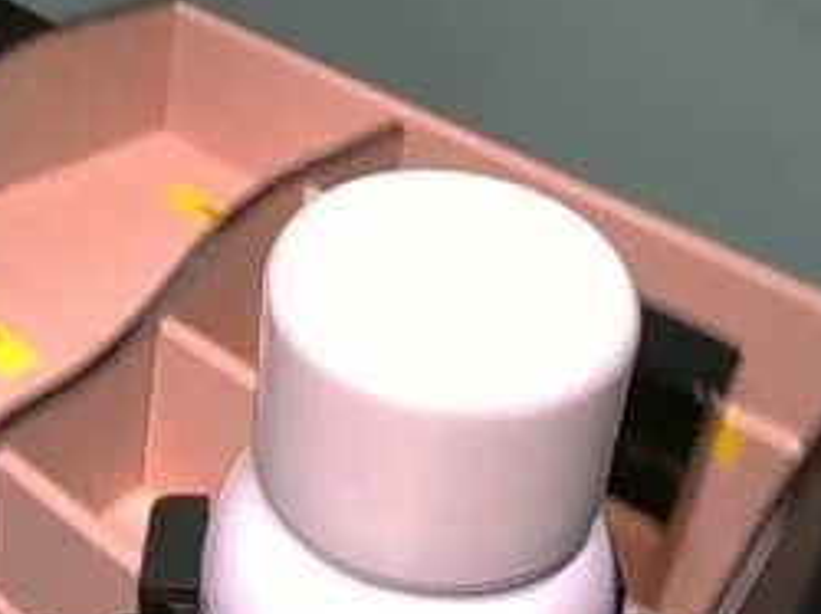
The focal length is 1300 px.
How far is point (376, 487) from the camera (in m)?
0.110
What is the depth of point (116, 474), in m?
0.367
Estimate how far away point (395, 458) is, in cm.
10.8
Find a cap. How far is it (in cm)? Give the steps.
Position in the image: (451, 320)
Endpoints: (429, 585), (463, 176)
Apparent size = √((463 − 429)² + (585 − 176)²) = 410 px
True size ≈ 3.9 cm
Depth = focal length × true size / apparent size = 1300 × 3.9 / 410 = 12.4 cm
